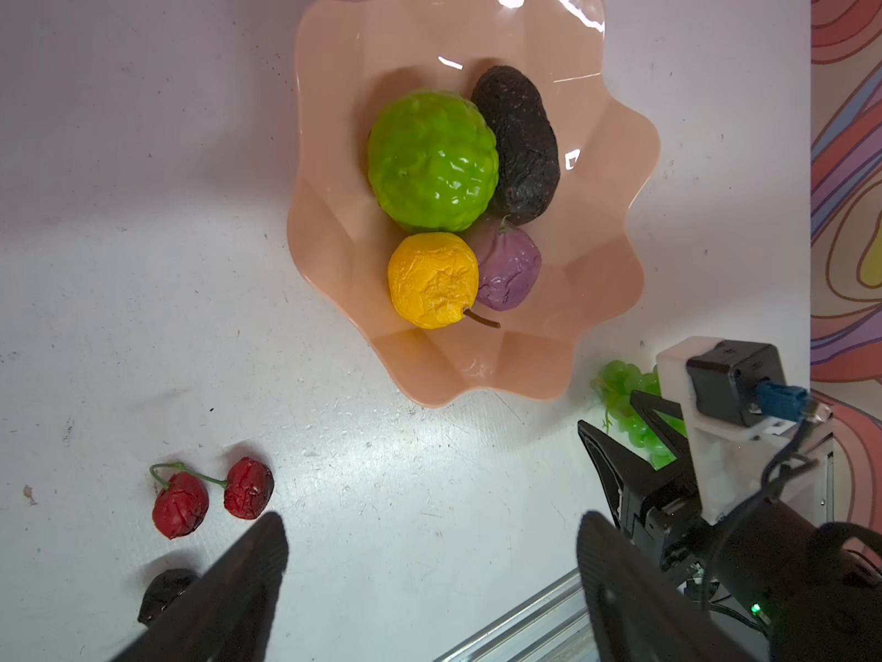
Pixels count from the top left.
If the picture were flipped upside down, would the purple fruit at (507,268) be above the bumpy lime-green ball?
a. no b. yes
b
If y counts upward from the bottom of the image, does min(y of the dark avocado, y of the yellow fruit at (430,280)) equal the y of the dark avocado?
a. yes b. no
b
